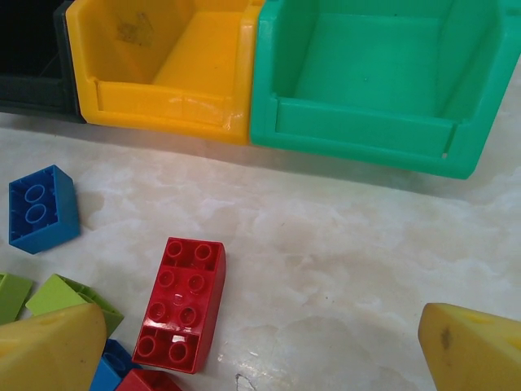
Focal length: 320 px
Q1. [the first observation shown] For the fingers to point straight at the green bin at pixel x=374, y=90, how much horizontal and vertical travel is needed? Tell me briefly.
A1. Move 8.3cm right and 4.3cm up to align with the green bin at pixel x=374, y=90.

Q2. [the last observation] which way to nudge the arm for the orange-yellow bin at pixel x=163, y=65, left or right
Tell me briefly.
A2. The answer is left.

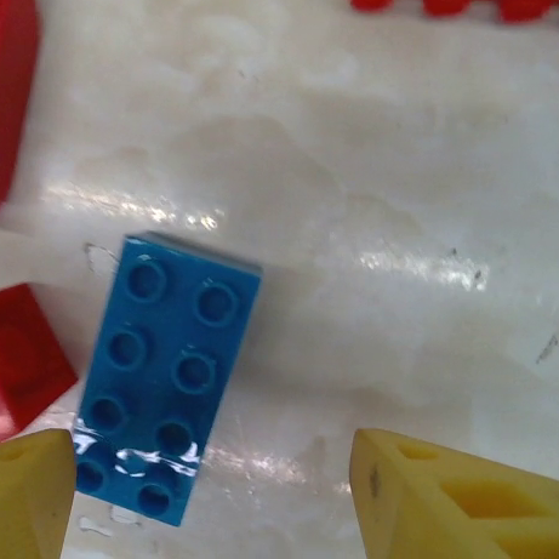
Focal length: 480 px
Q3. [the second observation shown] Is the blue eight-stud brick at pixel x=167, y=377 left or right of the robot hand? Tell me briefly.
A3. Left for the blue eight-stud brick at pixel x=167, y=377.

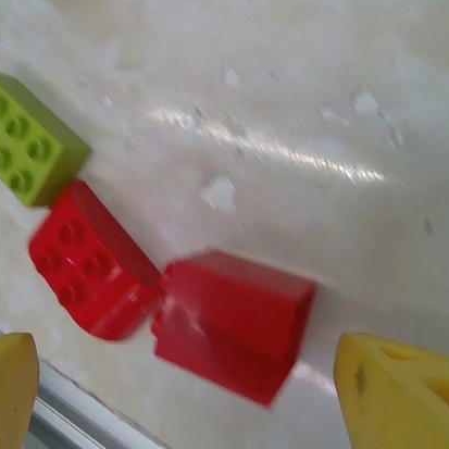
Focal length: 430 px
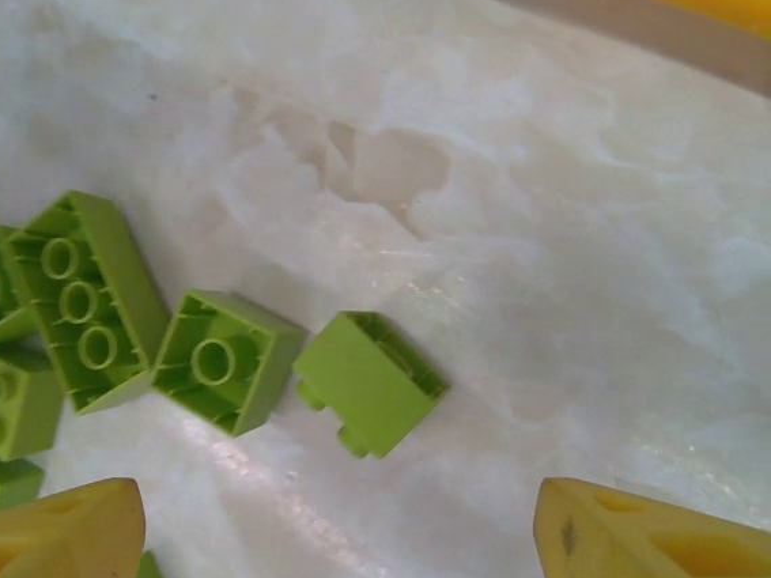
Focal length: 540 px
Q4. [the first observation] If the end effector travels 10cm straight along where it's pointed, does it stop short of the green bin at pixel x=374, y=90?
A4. Yes.

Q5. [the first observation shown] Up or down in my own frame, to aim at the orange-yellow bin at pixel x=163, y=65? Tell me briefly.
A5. Up, in the image.

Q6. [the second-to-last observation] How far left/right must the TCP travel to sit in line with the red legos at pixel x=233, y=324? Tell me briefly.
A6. Looks like 1.3cm right.

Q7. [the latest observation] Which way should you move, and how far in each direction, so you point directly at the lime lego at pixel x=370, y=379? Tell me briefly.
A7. Jog 0.8cm right and 0.1cm up.

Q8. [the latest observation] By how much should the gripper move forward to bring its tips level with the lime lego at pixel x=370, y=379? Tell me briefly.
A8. 3.7cm from the fingertips.

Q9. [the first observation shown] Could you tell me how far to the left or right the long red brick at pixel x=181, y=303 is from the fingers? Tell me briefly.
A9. Estimate: 4.0cm left.

